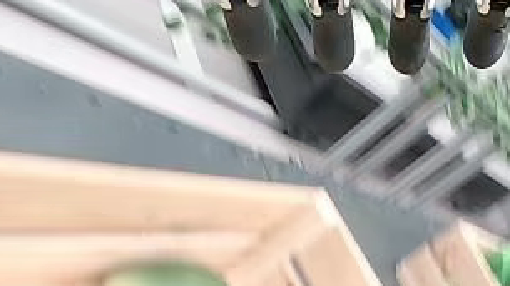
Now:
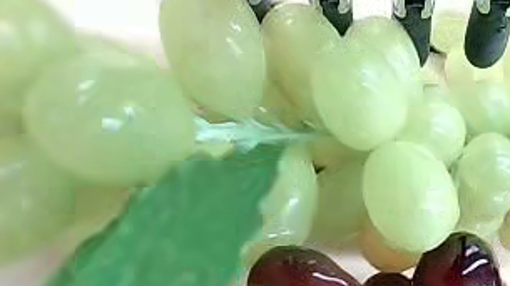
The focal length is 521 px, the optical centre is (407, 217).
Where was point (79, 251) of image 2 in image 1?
out of view
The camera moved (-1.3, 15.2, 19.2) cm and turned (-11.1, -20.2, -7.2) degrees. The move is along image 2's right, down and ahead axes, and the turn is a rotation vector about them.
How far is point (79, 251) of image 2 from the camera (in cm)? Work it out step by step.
Same point in image 1: out of view, so can't triangulate
Estimated depth ≈ 9.4 cm
